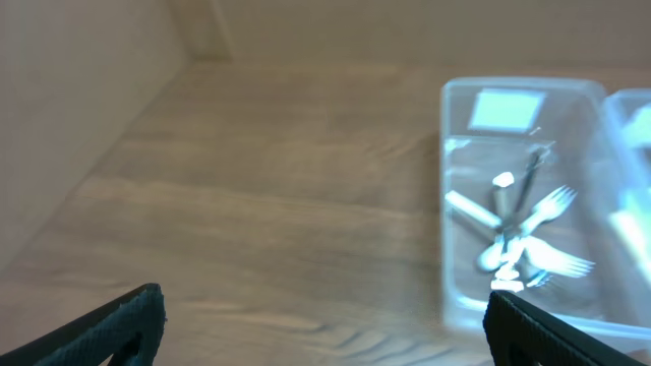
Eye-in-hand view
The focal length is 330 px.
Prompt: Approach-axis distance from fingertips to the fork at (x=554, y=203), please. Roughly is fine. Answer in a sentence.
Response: The forward distance from the fingertips along the gripper's pointing direction to the fork at (x=554, y=203) is 30 centimetres.

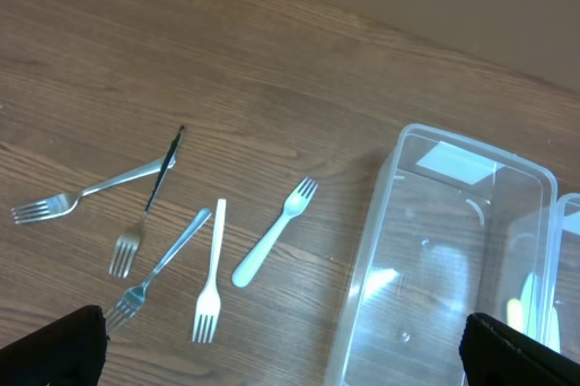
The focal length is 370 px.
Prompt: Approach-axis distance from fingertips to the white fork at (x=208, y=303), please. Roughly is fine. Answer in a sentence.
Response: The forward distance from the fingertips along the gripper's pointing direction to the white fork at (x=208, y=303) is 25 centimetres.

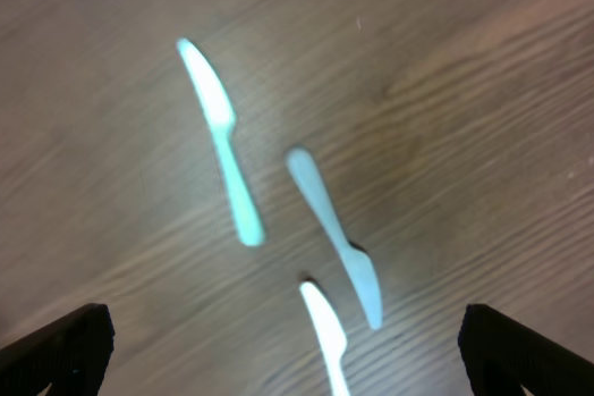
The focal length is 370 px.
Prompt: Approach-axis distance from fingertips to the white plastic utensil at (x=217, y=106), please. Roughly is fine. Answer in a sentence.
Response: The forward distance from the fingertips along the gripper's pointing direction to the white plastic utensil at (x=217, y=106) is 23 centimetres.

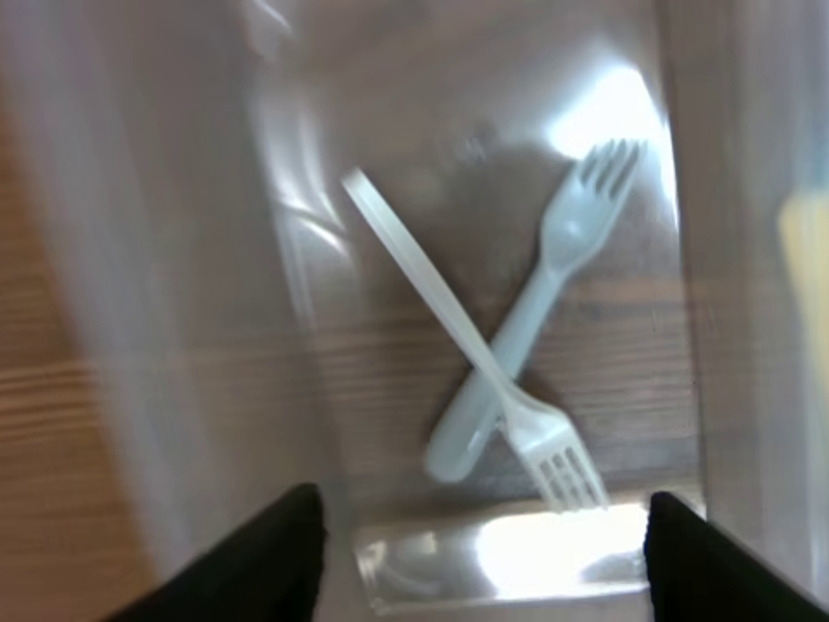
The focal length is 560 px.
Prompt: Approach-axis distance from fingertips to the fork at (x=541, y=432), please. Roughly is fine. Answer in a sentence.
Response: The forward distance from the fingertips along the gripper's pointing direction to the fork at (x=541, y=432) is 13 centimetres.

